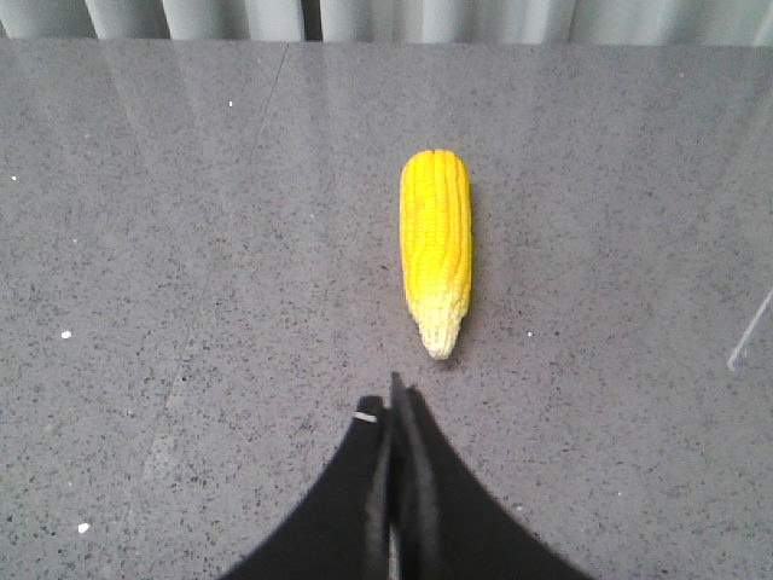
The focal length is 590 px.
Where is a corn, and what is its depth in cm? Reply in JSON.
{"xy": [436, 222], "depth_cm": 39.0}
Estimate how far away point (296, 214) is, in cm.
46.6
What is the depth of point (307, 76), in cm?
62.1
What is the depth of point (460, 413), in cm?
34.2
